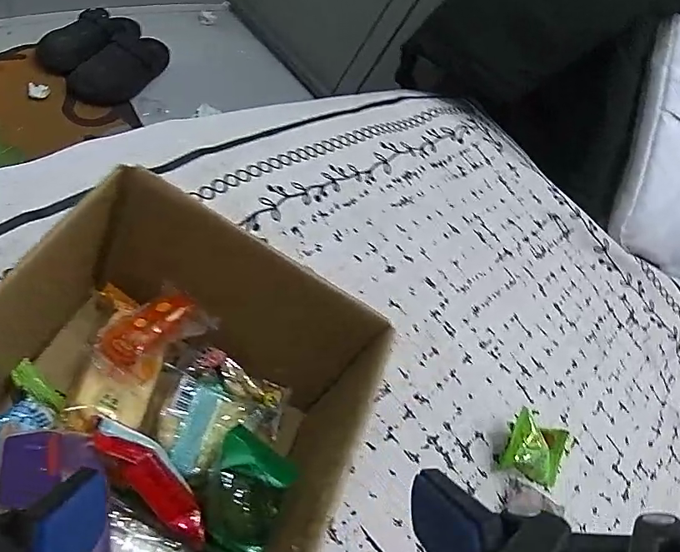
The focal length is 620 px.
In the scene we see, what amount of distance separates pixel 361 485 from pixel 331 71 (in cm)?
125.2

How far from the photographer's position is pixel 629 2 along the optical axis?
1.781 feet

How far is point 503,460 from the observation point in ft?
1.25

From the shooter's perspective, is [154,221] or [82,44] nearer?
[154,221]

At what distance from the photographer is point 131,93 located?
112.0cm

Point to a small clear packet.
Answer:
(526, 501)

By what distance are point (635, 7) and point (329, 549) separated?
1.886ft

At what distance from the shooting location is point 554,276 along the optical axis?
0.56 m

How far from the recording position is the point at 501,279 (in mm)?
510

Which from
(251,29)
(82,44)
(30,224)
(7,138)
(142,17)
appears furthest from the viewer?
(251,29)

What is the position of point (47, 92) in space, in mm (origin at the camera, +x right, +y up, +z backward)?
(-534, 355, -1030)

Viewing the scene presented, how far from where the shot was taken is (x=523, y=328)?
486 millimetres

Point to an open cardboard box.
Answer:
(334, 426)

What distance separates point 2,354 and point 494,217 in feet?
1.45

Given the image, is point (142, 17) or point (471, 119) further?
point (142, 17)

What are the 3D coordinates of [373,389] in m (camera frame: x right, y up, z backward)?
(0.014, -0.047, -0.256)

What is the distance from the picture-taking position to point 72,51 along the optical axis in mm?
1060

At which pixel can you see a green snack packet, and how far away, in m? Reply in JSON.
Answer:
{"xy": [536, 447], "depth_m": 0.386}

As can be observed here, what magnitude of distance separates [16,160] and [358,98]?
0.63m

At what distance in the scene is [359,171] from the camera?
0.50m
